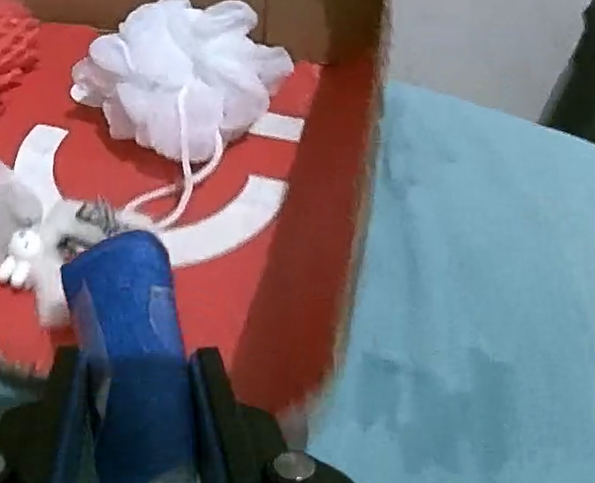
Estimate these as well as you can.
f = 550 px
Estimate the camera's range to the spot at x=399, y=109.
Its depth is about 12.8 in.
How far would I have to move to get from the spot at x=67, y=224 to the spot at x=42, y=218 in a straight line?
roughly 0.5 in
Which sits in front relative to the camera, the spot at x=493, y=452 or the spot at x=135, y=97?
The spot at x=493, y=452.
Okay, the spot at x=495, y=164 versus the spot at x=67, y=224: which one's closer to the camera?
The spot at x=67, y=224 sits closer.
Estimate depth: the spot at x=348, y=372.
I'd say 7.9 in.
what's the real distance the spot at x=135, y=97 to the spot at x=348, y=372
Roughly 5.8 in.
